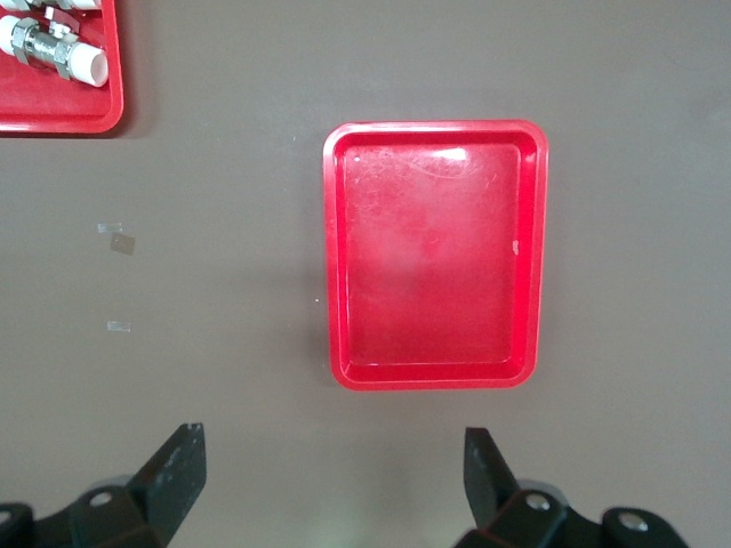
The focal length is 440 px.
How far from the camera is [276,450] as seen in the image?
0.619 meters

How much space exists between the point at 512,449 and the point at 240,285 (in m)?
0.436

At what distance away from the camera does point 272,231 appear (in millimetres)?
560

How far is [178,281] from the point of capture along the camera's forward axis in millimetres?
572

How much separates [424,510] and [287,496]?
199 millimetres

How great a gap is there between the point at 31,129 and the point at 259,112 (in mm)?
268

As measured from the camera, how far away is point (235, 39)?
1.691ft

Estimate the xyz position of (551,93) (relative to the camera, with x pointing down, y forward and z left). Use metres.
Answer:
(-0.219, 0.526, -0.219)

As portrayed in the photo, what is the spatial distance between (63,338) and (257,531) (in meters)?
0.386

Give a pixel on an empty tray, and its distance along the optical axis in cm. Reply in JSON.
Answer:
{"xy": [433, 129], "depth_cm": 51.5}

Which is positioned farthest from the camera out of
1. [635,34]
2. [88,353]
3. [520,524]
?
[88,353]

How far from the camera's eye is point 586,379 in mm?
597

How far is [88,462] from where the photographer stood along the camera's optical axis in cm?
62.2

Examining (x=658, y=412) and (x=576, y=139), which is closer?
(x=576, y=139)

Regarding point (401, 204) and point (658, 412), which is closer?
point (401, 204)

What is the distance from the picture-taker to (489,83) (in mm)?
524

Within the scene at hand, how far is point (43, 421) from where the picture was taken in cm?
61.0

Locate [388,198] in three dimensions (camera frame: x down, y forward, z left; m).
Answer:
(-0.096, 0.549, -0.026)
